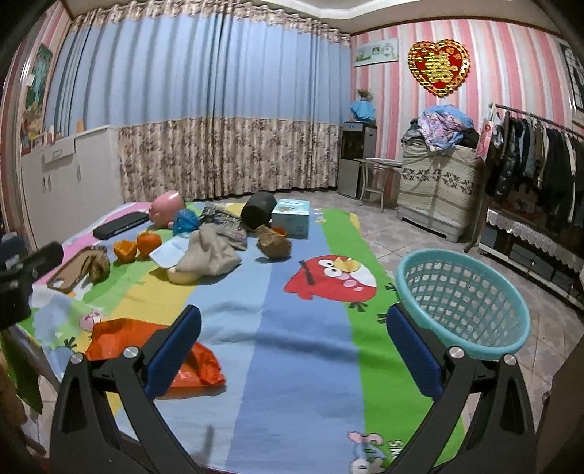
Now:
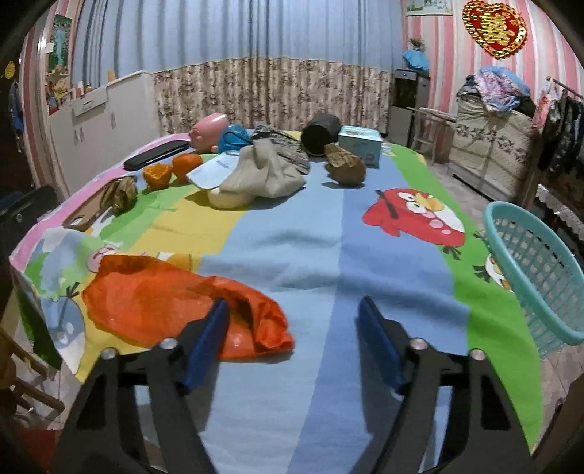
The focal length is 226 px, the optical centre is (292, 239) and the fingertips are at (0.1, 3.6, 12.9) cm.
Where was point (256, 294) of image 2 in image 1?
[199, 347]
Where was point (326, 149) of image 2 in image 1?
[257, 231]
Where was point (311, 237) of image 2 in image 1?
[241, 306]
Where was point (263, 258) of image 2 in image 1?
[205, 323]
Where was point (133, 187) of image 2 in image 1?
[107, 260]
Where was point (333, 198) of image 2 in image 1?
[262, 272]
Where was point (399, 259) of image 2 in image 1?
[307, 318]
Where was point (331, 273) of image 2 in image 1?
[252, 331]
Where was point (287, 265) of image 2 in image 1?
[221, 328]
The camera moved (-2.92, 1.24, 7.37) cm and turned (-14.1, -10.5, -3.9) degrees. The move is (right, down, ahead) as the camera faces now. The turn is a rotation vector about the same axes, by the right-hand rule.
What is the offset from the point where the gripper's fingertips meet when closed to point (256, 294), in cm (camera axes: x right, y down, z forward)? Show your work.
In image 1: (199, 347)
Lens distortion: too large to triangulate
Depth ≈ 11.9 cm
Right of the camera = (x - centre x) * depth / focal length = (256 - 292) * 11.9 / 226 = -1.9 cm
Down from the camera = (y - centre y) * depth / focal length = (294 - 239) * 11.9 / 226 = 2.9 cm
Offset = (right, down, depth) - fingertips = (-1.9, 2.9, 11.9) - (0.1, 3.6, 12.9) = (-2.0, -0.7, -1.0) cm
Would the fingertips close on that exact spot? maybe
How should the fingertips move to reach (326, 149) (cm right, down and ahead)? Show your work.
In image 1: (257, 231)
Lens distortion: too large to triangulate
Depth ≈ 26.1 cm
Right of the camera ≈ 4.1 cm
Down from the camera ≈ -11.1 cm
Offset = (right, down, depth) - fingertips = (4.1, -11.1, 26.1) - (0.1, 3.6, 12.9) = (4.0, -14.7, 13.2) cm
Would the fingertips close on that exact spot? no
